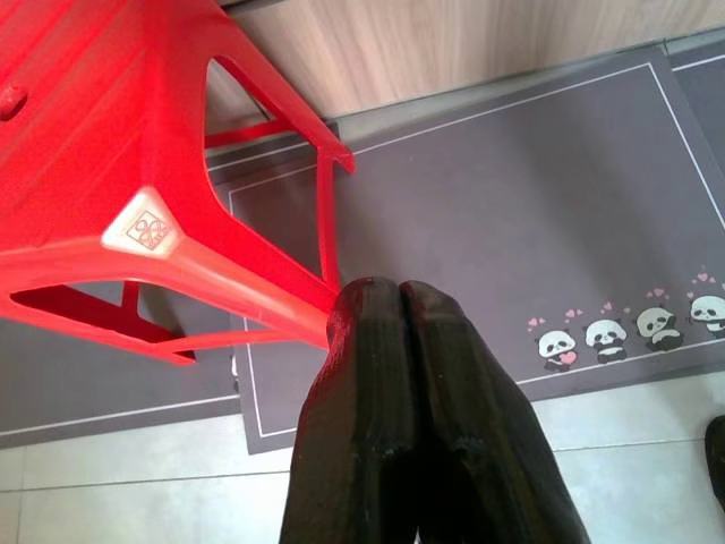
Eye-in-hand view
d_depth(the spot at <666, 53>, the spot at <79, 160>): 35.9 cm.
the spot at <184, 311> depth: 75.2 cm.
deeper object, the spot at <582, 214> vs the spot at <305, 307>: The spot at <582, 214>.
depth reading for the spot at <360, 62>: 63.1 cm.
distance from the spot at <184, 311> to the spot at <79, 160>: 47.1 cm.
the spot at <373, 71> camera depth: 65.5 cm.
